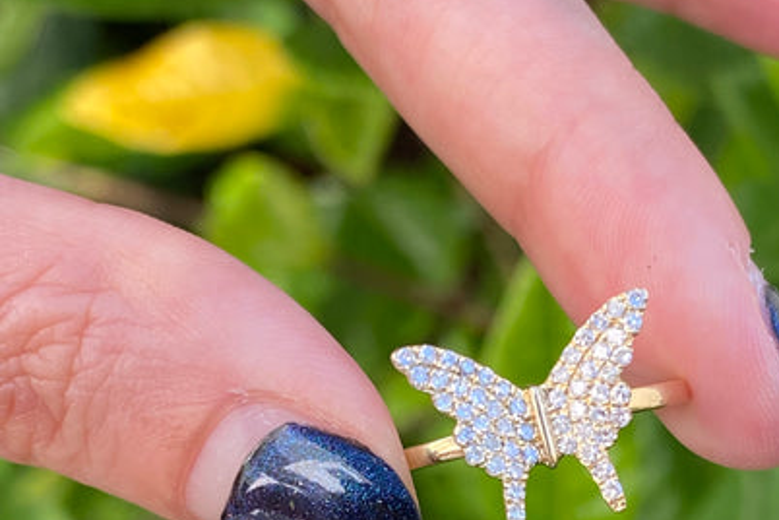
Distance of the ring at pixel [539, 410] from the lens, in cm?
14.0 cm
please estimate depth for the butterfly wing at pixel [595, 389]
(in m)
0.138 m
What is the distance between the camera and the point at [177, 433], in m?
0.132 m
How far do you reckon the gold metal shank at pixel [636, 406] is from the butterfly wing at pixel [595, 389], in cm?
0.5 cm
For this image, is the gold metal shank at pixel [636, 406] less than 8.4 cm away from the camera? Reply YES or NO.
NO
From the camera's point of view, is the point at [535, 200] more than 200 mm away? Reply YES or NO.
NO
